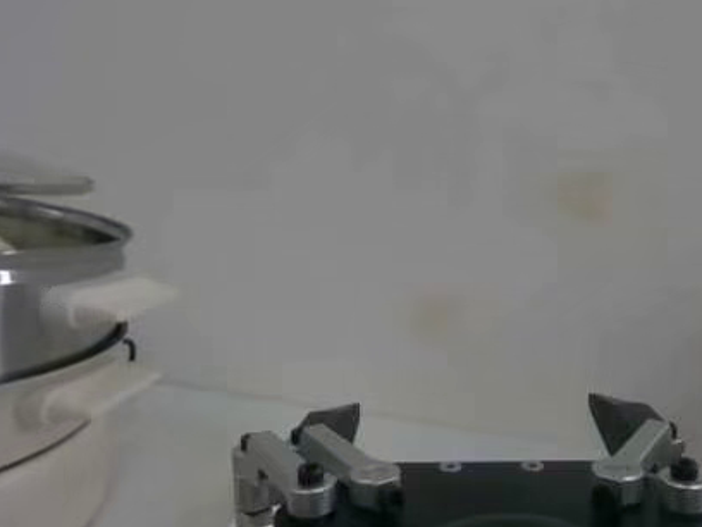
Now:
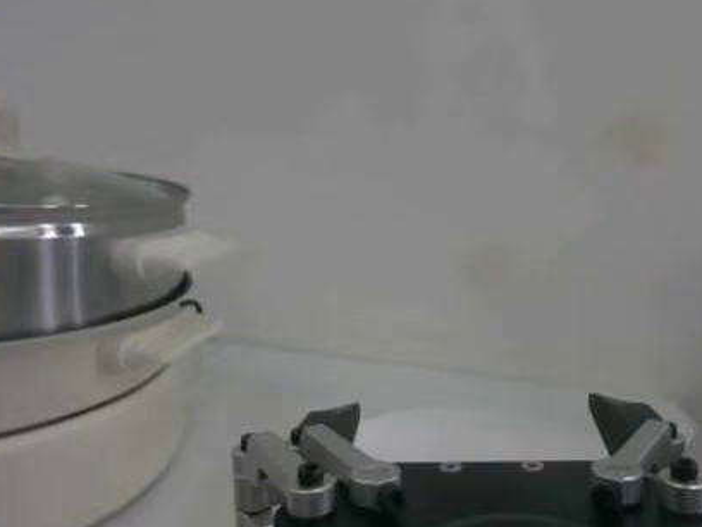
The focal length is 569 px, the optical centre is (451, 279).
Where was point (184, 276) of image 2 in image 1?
[117, 327]
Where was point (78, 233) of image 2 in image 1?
[4, 281]
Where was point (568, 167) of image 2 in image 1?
[517, 222]
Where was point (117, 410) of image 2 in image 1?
[34, 469]
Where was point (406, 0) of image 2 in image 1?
[365, 52]
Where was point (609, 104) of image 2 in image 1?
[558, 163]
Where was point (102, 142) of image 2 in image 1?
[37, 170]
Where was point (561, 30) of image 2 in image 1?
[514, 90]
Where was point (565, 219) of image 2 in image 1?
[512, 272]
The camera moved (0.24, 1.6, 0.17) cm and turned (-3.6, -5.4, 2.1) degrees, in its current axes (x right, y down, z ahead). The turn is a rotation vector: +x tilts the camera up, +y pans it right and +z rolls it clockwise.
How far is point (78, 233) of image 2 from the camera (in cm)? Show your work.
Match in image 1: (4, 281)
Lens distortion: small
With the camera's turn undone = (4, 281) rotated by (3.6, 5.4, -2.1) degrees = (84, 261)
Disparity in y = 261 − 233 = 28 px
Pixels from centre = 261 − 279 = -18 px
Depth = (focal length × move down − pixels from centre × move ahead) / disparity = (569 × 1.6 − (-18) × 0.17) / 28 = (910.4 − (-3.06)) / 28 = 913.46 / 28 = 32.6 cm
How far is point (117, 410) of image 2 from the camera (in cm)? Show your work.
Match in image 1: (34, 469)
Lens distortion: too large to triangulate
Depth ≈ 36.8 cm
